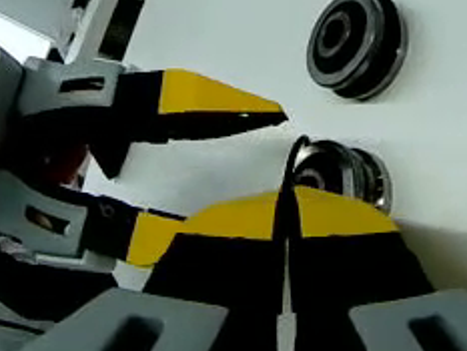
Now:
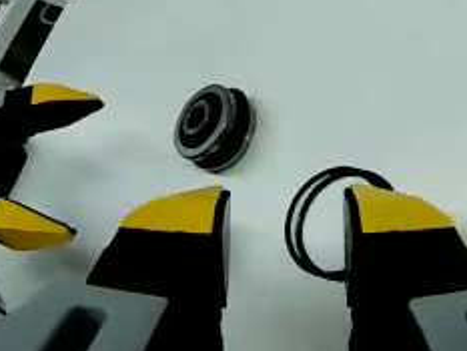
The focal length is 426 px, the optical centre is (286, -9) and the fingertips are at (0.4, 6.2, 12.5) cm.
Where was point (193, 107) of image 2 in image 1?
[328, 21]
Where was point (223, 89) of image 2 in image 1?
out of view
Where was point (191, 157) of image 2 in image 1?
[332, 85]
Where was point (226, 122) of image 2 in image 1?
[374, 34]
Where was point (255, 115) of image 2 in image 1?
[406, 22]
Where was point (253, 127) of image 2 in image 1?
[405, 37]
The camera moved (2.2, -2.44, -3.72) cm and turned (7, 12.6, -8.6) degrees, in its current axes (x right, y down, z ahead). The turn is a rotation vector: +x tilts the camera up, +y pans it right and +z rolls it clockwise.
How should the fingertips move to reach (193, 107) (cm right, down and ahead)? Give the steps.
Match in image 1: (328, 21)
Lens distortion: too large to triangulate
Depth ≈ 20.7 cm
Right of the camera ≈ -4.7 cm
Down from the camera ≈ 5.9 cm
From the fingertips = (right, down, depth) − fingertips = (-4.7, 5.9, 20.7) − (0.4, 6.2, 12.5) = (-5.1, -0.3, 8.2) cm
Between the fingers? no
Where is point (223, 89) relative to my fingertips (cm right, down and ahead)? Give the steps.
Match in image 1: out of view, so can't triangulate
Depth ≈ 20.5 cm
Right of the camera = (x − centre x) × depth / focal length = (223 − 286) × 20.5 / 426 = -3.0 cm
Down from the camera = (y − centre y) × depth / focal length = (89 − (-9)) × 20.5 / 426 = 4.7 cm
From the fingertips = (right, down, depth) − fingertips = (-3.0, 4.7, 20.5) − (0.4, 6.2, 12.5) = (-3.4, -1.5, 8.0) cm
Between the fingers? no
